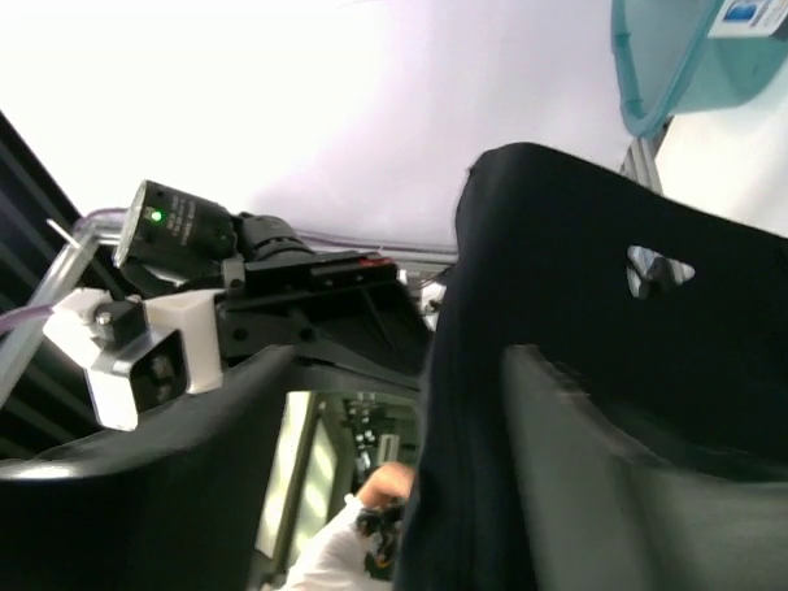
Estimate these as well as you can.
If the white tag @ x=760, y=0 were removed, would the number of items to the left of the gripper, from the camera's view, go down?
no
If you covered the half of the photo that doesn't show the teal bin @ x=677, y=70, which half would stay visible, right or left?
right
